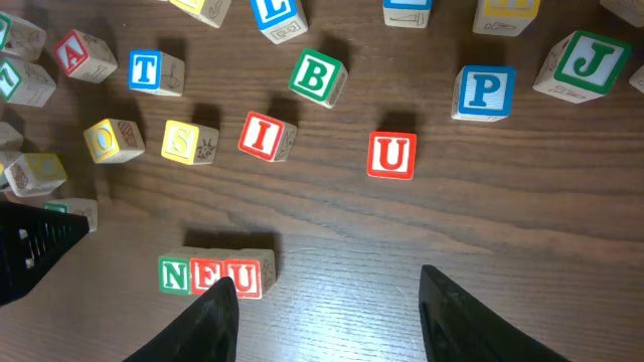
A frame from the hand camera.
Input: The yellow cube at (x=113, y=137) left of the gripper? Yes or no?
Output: yes
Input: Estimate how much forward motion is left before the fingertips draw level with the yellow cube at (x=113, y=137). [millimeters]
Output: ~187 millimeters
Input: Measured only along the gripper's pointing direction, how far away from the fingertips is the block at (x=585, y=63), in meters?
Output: ~0.125 meters
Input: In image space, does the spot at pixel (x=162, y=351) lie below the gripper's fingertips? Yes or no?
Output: yes
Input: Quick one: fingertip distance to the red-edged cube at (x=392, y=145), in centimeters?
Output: ~14.2 centimeters
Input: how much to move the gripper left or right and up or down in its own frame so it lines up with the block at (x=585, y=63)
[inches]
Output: 6.0 inches to the right, 2.2 inches up
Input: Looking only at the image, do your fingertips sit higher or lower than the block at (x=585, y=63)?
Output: lower
